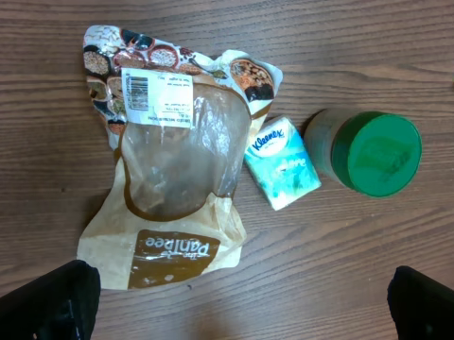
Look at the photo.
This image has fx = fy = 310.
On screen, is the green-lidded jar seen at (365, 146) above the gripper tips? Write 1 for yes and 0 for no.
1.
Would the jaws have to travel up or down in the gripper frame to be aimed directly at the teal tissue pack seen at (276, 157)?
It's down in the gripper's frame.
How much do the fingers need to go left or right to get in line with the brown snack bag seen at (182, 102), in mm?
About 43mm to the left.
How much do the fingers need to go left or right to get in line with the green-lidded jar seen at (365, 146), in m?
Probably 0.093m to the right.
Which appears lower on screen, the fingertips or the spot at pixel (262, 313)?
In the image, the spot at pixel (262, 313) appears lower than the fingertips.
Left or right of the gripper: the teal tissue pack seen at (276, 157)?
Hmm, right.
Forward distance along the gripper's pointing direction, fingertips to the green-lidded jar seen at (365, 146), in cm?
Looks like 14.4cm.
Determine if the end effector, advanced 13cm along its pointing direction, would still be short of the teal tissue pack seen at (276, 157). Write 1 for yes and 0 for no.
1
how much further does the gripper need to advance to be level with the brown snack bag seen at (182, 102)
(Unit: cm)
14.9cm along the approach axis.
